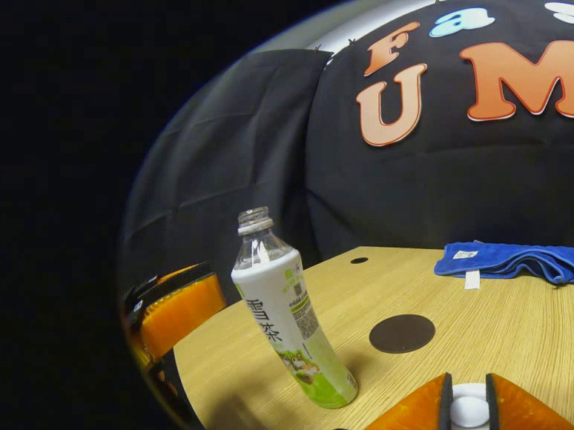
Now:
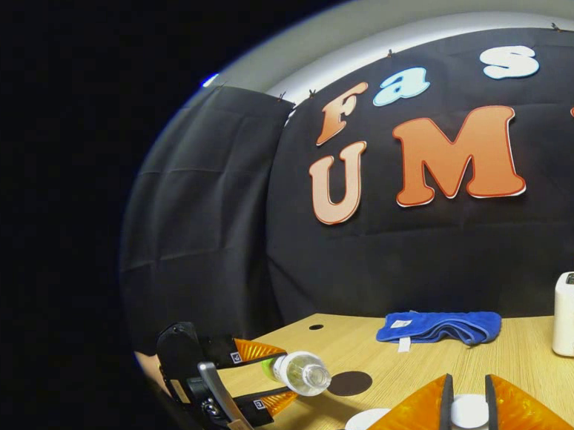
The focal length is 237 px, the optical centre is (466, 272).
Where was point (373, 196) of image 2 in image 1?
[436, 113]
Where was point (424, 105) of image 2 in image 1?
[493, 34]
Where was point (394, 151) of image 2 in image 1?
[463, 70]
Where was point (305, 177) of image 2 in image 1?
[351, 105]
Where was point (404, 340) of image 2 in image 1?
[472, 274]
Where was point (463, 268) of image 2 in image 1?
[547, 194]
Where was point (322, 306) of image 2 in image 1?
[368, 238]
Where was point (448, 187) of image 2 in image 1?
[532, 104]
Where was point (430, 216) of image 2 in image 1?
[508, 133]
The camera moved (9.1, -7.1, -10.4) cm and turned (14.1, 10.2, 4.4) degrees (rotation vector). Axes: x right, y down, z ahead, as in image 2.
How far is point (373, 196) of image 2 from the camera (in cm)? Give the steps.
Same point in image 1: (436, 113)
Lens distortion: too large to triangulate
Depth by eye ≈ 67.9 cm
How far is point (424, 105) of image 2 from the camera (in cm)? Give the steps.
Same point in image 1: (493, 34)
Lens distortion: too large to triangulate
Depth by eye ≈ 57.3 cm
